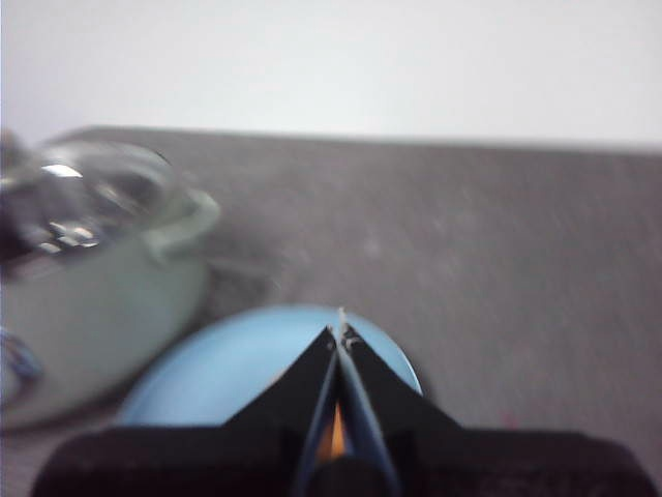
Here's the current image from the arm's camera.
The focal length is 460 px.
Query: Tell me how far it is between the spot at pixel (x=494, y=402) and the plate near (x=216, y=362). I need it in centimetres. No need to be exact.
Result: About 21 centimetres
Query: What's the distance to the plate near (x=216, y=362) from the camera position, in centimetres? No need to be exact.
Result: About 37 centimetres
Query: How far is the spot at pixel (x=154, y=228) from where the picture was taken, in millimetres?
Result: About 334 millimetres
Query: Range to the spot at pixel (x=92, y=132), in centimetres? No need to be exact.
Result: About 96 centimetres
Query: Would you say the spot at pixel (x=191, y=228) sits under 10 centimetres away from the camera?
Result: No
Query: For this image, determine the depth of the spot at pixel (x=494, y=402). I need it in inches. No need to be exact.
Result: About 13 inches
